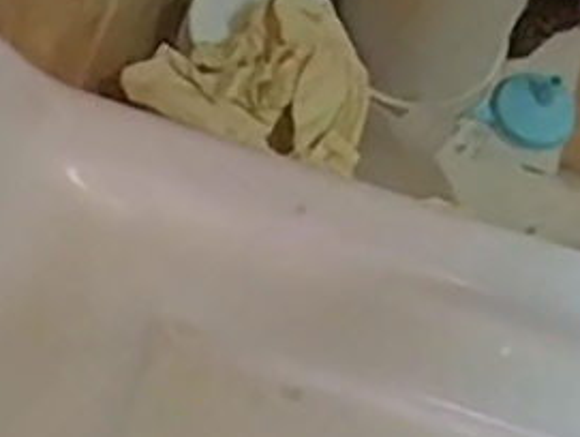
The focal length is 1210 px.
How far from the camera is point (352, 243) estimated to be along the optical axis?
0.374 m

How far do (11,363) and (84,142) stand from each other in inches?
2.81

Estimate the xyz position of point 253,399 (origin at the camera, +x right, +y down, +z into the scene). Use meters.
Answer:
(-0.012, 0.057, 0.384)

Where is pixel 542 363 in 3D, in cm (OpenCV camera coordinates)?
(7.6, 4.4, 38.1)

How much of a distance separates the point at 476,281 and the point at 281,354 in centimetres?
6.4

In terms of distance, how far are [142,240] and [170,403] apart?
0.170 ft

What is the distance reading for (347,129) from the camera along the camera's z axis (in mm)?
698

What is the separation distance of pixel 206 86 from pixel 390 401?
1.103ft

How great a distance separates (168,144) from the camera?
1.232 ft

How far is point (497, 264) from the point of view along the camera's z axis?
0.375 m

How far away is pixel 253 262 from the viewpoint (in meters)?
0.378

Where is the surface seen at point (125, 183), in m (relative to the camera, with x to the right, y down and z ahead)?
(-0.051, -0.011, 0.374)

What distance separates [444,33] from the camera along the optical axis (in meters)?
0.783

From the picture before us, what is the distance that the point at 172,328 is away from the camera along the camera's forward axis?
381 mm

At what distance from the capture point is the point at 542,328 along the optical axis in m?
0.378

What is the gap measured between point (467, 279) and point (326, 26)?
1.159 feet

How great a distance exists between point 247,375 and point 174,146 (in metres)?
0.075

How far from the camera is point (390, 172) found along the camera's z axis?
2.341ft
